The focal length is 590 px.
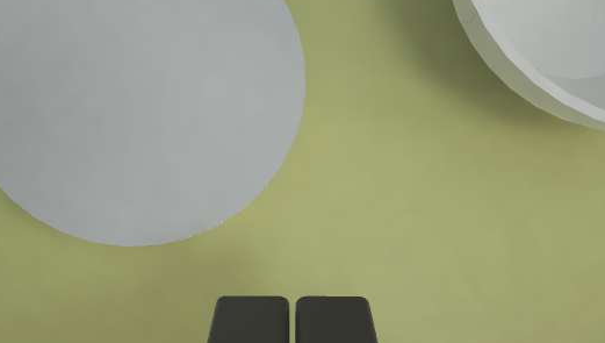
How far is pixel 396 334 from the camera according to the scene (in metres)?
0.17

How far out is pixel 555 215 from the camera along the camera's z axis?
185 mm

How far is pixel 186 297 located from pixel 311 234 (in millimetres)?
41

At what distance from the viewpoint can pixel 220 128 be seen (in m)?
0.17

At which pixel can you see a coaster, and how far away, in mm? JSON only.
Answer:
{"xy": [131, 79], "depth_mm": 170}

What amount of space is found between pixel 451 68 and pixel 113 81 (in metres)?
0.10

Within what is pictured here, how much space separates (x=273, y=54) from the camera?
0.18m

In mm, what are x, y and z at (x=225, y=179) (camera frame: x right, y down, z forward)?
(-22, 2, 169)

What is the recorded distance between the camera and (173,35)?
17.3 cm

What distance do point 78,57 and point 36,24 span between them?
0.01 m

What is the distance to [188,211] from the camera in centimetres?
16.7

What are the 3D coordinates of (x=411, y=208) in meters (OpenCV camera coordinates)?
(0.033, 0.011, 0.179)

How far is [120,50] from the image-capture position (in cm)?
17.1

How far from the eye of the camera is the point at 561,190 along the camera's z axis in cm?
18.6
